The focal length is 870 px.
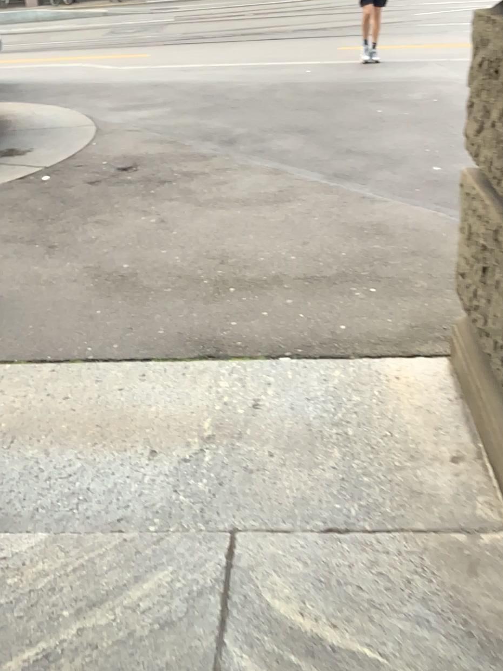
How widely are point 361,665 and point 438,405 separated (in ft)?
3.86

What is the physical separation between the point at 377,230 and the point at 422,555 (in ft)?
8.71

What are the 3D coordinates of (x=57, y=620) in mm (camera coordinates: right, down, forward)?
(-441, 645, 2044)

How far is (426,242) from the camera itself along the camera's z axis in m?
4.42

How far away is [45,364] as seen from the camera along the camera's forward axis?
3.35 meters

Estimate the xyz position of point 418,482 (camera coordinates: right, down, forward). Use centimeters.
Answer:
(47, 41, 249)

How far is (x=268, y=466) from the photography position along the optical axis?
261cm

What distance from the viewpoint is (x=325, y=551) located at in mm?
2227

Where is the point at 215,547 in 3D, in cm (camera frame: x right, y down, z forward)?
(-9, 53, 226)

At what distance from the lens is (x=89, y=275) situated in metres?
4.16

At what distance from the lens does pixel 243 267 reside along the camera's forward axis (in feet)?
13.7

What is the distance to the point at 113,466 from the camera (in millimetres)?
2651

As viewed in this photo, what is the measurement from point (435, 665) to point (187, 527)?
2.44 ft

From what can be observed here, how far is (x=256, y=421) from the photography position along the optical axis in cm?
288

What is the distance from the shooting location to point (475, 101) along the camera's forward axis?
8.18 ft
